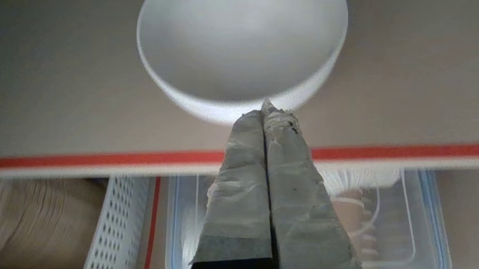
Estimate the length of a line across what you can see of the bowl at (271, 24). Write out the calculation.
Physical size ≈ 12.1 cm
Edges: (139, 54), (347, 7)
Size in pixels = √((347 - 139)² + (54 - 7)²) = 213 px
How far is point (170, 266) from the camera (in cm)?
40.3
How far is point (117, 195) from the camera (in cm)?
49.5
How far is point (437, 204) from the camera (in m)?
0.386
